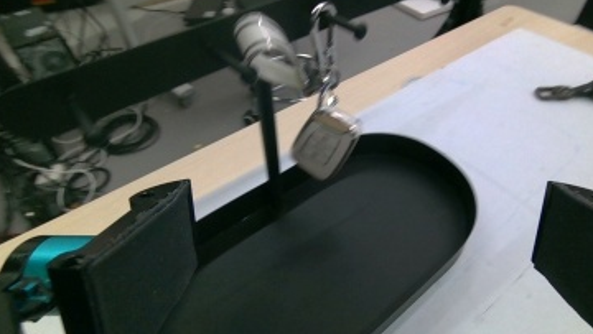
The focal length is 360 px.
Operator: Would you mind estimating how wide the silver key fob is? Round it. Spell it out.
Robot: four centimetres
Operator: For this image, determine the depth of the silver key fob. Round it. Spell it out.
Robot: twenty-six centimetres
